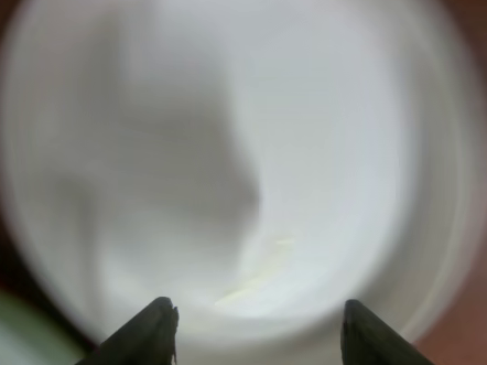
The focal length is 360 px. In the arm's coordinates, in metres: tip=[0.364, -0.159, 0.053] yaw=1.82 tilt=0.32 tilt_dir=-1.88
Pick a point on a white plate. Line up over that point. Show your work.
White plate: pixel (240, 158)
Spot straight below the gripper: (293, 237)
Offset right in the picture ≈ -0.023 m
Offset up in the picture ≈ 0.031 m
Picture right, in the arm's axes = (cos(yaw), sin(yaw)) = (cos(1.82), sin(1.82)) = (-0.247, 0.969)
Picture up, in the arm's axes = (-sin(yaw), cos(yaw)) = (-0.969, -0.247)
Move = offset right × picture right + offset up × picture up = -0.023 × (-0.247, 0.969) + 0.031 × (-0.969, -0.247) = (-0.024, -0.030) m
Target = tip + move = (0.364, -0.159) + (-0.024, -0.030) = (0.340, -0.189) m
Length of the move = √((-0.024)² + (-0.030)²) = 0.038 m
Lined up already (within 0.02 m)? 0.038 ≥ 0.02, so no
